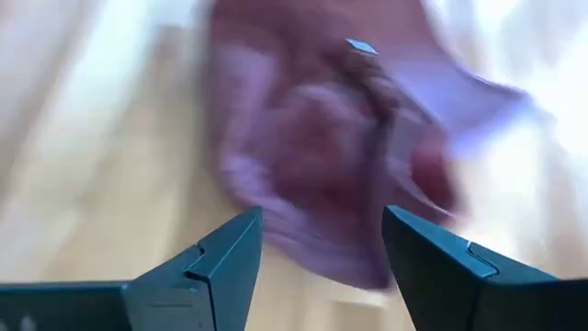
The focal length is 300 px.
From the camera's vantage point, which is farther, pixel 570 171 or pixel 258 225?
pixel 570 171

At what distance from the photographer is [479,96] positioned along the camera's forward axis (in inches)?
9.79

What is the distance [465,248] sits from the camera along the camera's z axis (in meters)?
0.07

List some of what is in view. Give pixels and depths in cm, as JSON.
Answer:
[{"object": "hat", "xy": [340, 156], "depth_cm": 18.0}]

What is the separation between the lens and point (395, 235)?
9.5cm

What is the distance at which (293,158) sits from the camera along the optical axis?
0.18m

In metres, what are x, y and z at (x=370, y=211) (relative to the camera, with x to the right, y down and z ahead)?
(0.038, 0.024, 0.165)

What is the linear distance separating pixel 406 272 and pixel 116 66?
0.682 ft

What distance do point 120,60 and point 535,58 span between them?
1.154 ft

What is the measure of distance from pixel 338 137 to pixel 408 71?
0.10m

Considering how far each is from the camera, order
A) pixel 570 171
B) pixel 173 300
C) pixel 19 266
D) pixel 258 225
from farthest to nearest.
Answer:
pixel 570 171 > pixel 19 266 > pixel 258 225 > pixel 173 300

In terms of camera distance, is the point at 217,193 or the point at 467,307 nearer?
the point at 467,307

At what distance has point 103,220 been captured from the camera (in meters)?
0.17

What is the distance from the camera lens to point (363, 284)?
157 mm

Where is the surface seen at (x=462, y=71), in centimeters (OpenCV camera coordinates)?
(13.8, -8.3, 25.3)

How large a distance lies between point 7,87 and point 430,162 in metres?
0.25

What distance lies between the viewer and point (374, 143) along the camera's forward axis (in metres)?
0.18

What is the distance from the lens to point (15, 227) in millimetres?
155
